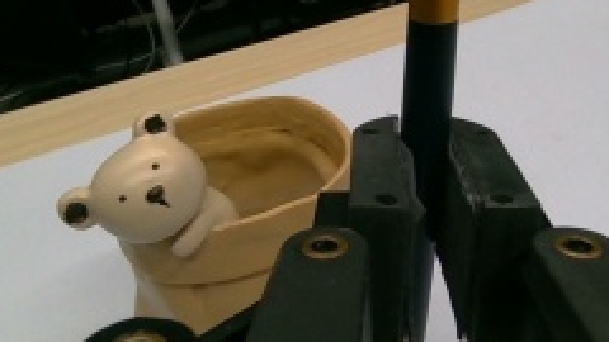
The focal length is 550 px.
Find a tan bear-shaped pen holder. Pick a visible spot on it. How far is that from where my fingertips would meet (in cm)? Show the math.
Where the fingertips would meet: pixel (432, 174), depth: about 11.2 cm
Tan bear-shaped pen holder: pixel (206, 188), depth: about 15.1 cm
Forward = object depth - fingertip depth = 15.1 - 11.2 = 3.9 cm
Right of the fingertips: about -5.8 cm
Down from the fingertips: about 0.5 cm
Straight-line distance = sqrt(forward^2 + right^2 + down^2) = sqrt(3.9^2 + (-5.8)^2 + 0.5^2) = 7.0 cm
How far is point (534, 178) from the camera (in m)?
0.28
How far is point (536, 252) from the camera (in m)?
0.07
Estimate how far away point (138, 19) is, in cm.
180.8
